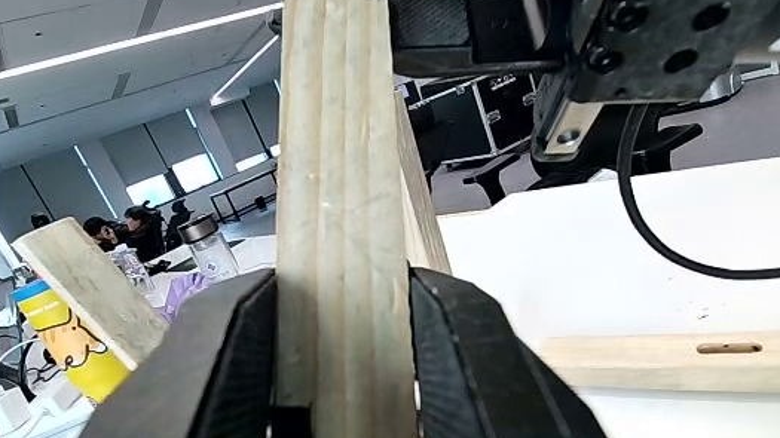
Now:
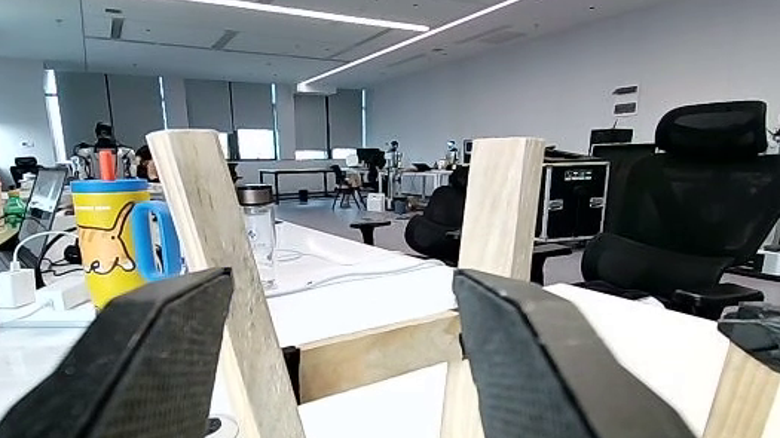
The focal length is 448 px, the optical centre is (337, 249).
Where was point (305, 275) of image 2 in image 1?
hidden
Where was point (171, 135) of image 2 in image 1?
[26, 240]
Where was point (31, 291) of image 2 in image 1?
[24, 408]
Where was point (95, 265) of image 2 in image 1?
[69, 360]
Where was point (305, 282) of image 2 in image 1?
hidden
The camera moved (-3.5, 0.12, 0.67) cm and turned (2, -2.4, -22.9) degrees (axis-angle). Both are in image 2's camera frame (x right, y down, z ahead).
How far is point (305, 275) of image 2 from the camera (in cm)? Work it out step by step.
Same point in image 1: hidden, so can't triangulate
Estimated depth ~ 87.9 cm
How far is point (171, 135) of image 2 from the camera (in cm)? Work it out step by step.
Same point in image 1: (26, 240)
Lens distortion: small
With the camera's turn undone = (26, 240) rotated by (-2, 2.4, 22.9) degrees = (78, 142)
Parallax in x = 78 - 171 = -93 px
Pixels from centre = 78 - 337 = -259 px
Depth = (focal length * move right - pixels from centre * move ahead) / parallax = (448 * (-3.5) - (-259) * 0.67) / (-93) = (-1568 - (-173.53)) / (-93) = -1394.47 / (-93) = 15.0 cm
